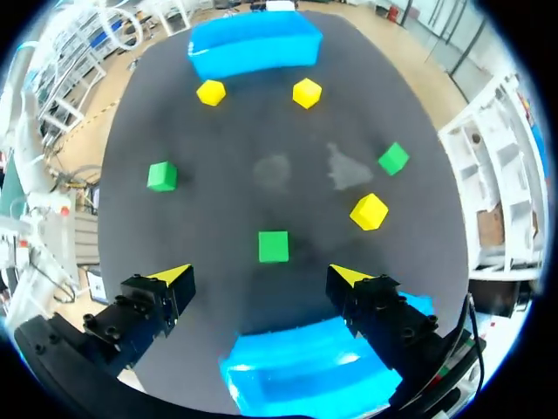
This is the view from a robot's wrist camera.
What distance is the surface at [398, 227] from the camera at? Depth: 0.195 meters.
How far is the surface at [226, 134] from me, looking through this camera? Roughly 0.244 meters.
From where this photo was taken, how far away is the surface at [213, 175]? 0.233 meters, roughly.
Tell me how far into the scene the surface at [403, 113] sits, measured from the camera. The depth is 0.228 meters.
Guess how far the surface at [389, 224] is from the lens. Maybe 0.197 meters.
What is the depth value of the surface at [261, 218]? Looks like 0.215 meters.
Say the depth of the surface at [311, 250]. Depth: 0.202 meters.
